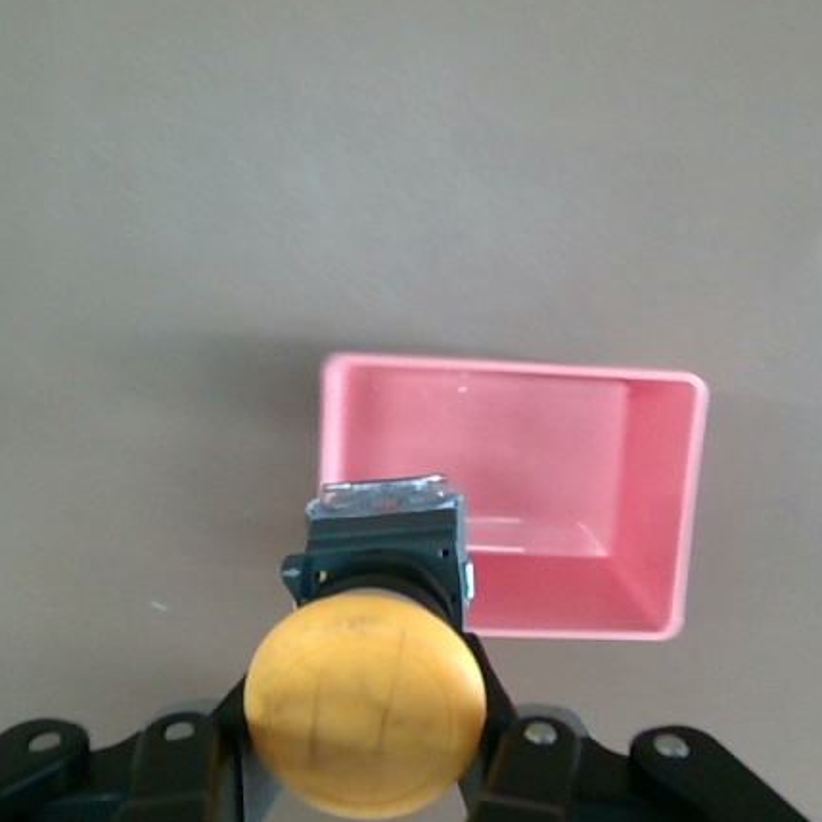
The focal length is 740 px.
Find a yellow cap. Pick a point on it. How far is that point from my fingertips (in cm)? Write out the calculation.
Where the fingertips would meet: pixel (383, 675), depth ~ 16.4 cm
Yellow cap: pixel (365, 698), depth ~ 11.5 cm
Ahead = object depth - fingertip depth = 11.5 - 16.4 = -4.9 cm
Right of the fingertips ~ 0.0 cm
Down from the fingertips ~ -1.4 cm
Distance = sqrt(ahead**2 + right**2 + down**2) = sqrt((-4.9)**2 + 0.0**2 + (-1.4)**2) = 5.1 cm
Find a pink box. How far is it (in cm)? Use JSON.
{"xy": [573, 460], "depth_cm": 35.6}
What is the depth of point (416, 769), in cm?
11.6
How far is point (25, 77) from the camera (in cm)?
32.0
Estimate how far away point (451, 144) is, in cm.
33.2
